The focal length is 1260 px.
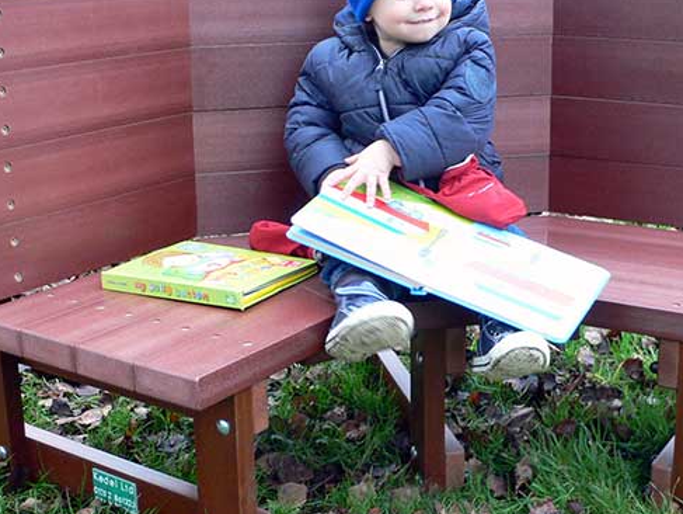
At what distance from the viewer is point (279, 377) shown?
369 centimetres

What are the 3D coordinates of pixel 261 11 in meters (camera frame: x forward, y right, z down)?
(3.23, -0.20, -0.63)

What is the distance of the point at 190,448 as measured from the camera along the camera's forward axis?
3244mm

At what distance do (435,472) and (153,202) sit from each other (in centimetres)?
97

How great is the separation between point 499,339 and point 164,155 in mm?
1015

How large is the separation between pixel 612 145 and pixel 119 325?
1.54m

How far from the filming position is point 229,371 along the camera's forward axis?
2.38 m

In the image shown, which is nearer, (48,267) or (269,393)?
(48,267)

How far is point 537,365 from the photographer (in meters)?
2.60

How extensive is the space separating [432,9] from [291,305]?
799 mm

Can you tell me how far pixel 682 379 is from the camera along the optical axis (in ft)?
8.96

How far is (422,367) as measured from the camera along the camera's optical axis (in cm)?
295

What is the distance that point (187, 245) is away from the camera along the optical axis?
313cm

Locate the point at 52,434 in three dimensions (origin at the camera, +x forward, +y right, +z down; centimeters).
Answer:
(298, -67, 41)

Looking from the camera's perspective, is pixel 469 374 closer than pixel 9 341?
No

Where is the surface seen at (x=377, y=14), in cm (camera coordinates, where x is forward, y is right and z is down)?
(302, 9, -58)

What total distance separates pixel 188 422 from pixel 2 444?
0.59 meters

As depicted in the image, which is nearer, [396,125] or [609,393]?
[396,125]

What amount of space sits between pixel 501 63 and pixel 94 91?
1.15 m

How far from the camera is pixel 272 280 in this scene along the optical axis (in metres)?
2.82

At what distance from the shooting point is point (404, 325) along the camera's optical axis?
2.55m
